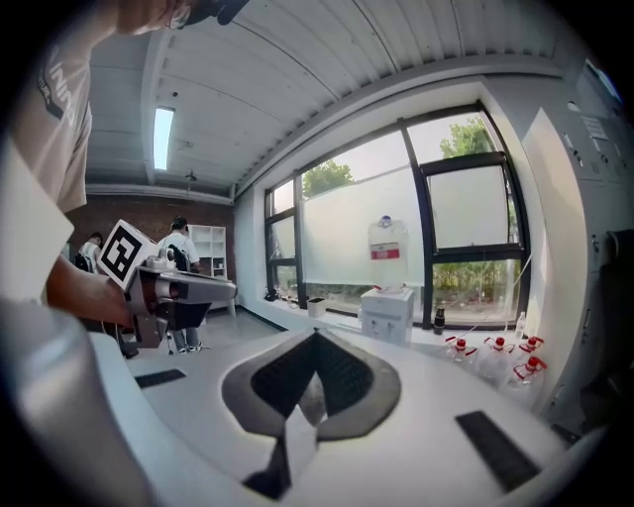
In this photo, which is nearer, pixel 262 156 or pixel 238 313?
pixel 262 156

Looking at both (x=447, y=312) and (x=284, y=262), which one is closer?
(x=447, y=312)

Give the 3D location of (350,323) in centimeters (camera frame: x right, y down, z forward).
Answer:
(33.2, 73.7, 149.5)

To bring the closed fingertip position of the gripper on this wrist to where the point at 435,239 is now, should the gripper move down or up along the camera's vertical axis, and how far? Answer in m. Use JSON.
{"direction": "up", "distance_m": 0.189}

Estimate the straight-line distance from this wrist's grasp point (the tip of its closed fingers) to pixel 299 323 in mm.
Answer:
1950

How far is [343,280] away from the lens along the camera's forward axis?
1.853m

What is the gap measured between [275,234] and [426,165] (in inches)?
98.73

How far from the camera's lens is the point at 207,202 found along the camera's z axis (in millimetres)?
2795

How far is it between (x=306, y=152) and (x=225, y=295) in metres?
2.235

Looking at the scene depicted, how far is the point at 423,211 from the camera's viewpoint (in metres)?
1.162

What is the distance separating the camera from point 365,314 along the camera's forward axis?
3.063ft

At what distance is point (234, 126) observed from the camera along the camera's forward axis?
4.731 ft

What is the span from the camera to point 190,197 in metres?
2.409

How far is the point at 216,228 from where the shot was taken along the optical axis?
9.215 ft

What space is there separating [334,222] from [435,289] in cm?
138.2

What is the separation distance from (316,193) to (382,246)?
1556 mm

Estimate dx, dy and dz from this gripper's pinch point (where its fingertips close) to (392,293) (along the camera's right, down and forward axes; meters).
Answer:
(0.483, 0.201, 0.785)

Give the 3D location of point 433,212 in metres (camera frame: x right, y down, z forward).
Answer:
(1.062, -0.391, 1.164)

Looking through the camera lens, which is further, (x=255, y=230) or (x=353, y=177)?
(x=255, y=230)

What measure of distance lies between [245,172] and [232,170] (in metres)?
0.259

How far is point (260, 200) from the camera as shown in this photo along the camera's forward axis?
2756 millimetres

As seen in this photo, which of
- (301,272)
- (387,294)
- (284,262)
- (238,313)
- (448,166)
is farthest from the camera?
(238,313)

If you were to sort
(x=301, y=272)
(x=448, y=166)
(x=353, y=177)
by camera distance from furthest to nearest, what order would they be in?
(x=301, y=272), (x=353, y=177), (x=448, y=166)

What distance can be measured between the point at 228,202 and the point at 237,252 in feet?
3.814

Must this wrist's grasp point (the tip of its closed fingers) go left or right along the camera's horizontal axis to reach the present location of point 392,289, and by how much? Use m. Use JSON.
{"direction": "right", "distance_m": 0.482}

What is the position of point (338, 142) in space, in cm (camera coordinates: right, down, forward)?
(25.0, -146.4, 166.8)

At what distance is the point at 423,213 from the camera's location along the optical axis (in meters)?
1.162
